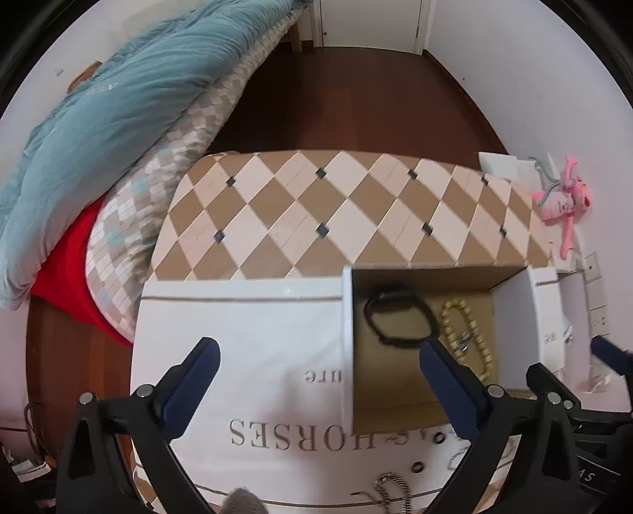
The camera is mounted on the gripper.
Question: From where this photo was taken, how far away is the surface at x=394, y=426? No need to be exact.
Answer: 14 centimeters.

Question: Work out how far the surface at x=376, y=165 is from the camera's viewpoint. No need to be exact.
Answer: 29 centimeters.

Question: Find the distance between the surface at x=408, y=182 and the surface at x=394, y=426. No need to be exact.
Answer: 27 centimeters.

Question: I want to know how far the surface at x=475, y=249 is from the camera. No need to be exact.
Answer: 25 centimeters.

